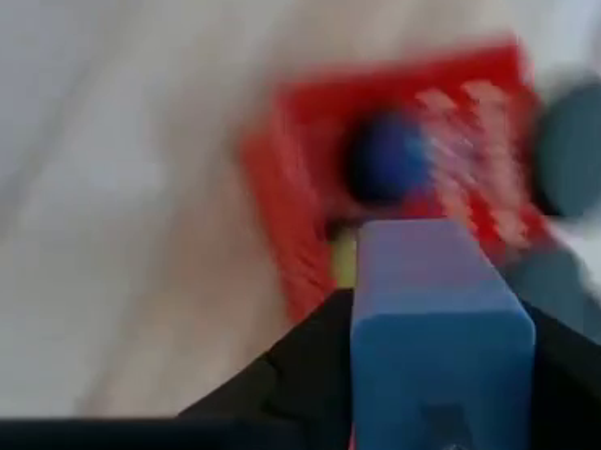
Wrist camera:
depth to the point at (533, 183): 6 inches
the blue block seen at (436, 342) z-depth: 3 inches
sensor-to-point at (88, 368) distance: 7 inches
the point at (203, 334) farther than the point at (394, 279) by: 4 inches
depth to the point at (130, 59): 7 inches
depth at the point at (514, 212): 6 inches
d(the blue block seen at (436, 342), the point at (514, 212)): 4 inches
